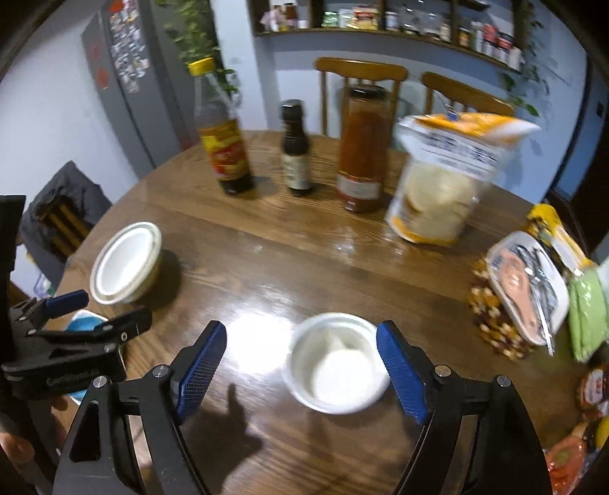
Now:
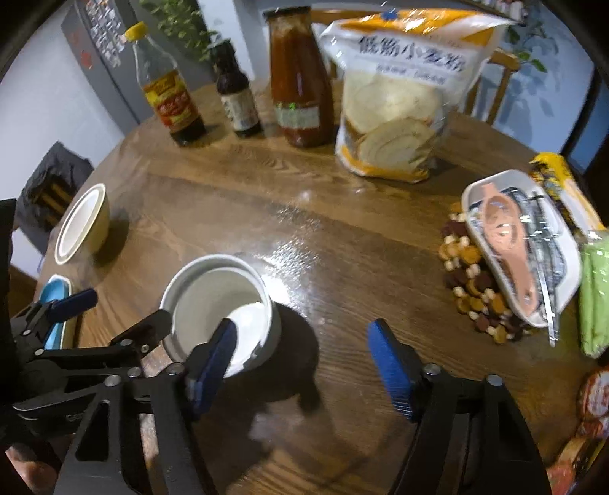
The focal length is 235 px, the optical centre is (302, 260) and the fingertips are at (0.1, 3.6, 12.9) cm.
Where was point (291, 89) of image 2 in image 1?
[357, 163]
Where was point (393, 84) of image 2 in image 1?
[446, 174]
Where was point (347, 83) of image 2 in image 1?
[412, 169]
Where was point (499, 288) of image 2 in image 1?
[512, 322]
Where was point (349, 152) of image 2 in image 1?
[401, 223]
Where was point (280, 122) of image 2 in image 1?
[341, 189]
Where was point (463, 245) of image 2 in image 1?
[487, 294]
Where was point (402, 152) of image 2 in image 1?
[446, 226]
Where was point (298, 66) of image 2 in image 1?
[368, 145]
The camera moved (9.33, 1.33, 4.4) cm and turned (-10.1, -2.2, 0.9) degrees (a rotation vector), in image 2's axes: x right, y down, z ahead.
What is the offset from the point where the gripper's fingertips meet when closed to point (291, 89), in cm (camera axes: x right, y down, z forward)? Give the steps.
Same point in image 1: (357, 163)
Lens distortion: too large to triangulate
Estimated depth: about 20.3 cm
Right of the camera: about -1.2 cm
Down from the camera: about -18.3 cm
From the fingertips = (right, down, depth) - fingertips = (-1.2, -18.3, 20.3) - (0.1, 3.6, 12.9) = (-1.3, -21.9, 7.4) cm
If I closed now, would that point be between the fingertips? no
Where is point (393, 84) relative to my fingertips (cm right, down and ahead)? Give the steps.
Same point in image 1: (446, 174)
Lens distortion: too large to triangulate
Estimated depth: about 14.7 cm
Right of the camera: about 7.7 cm
Down from the camera: about -14.9 cm
From the fingertips = (right, down, depth) - fingertips = (7.7, -14.9, 14.7) - (0.1, 3.6, 12.9) = (7.6, -18.5, 1.8) cm
If I closed now, would that point be between the fingertips? no
